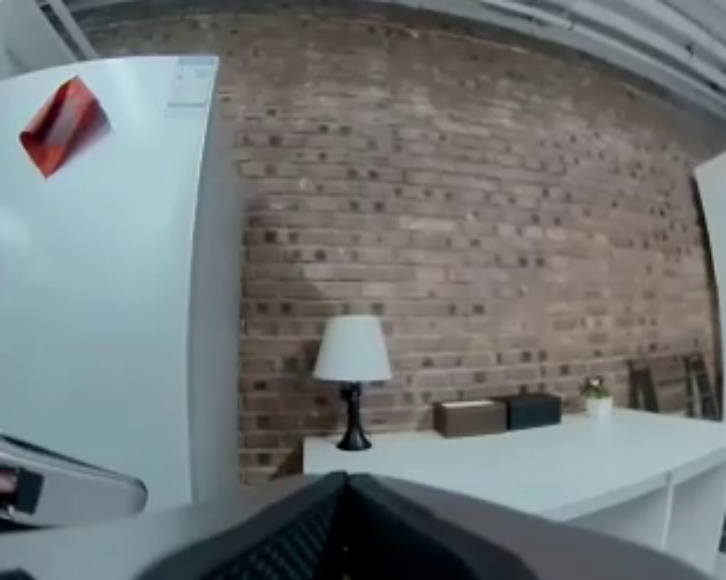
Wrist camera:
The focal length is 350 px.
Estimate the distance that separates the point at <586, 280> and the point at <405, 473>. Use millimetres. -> roughly 1080 mm
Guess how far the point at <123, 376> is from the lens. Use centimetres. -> roughly 42.5 cm
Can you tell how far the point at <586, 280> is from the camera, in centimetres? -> roughly 129.4 cm
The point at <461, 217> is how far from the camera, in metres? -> roughly 1.224 m
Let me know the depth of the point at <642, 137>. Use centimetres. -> roughly 152.0 cm
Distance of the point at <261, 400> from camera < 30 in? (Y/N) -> N
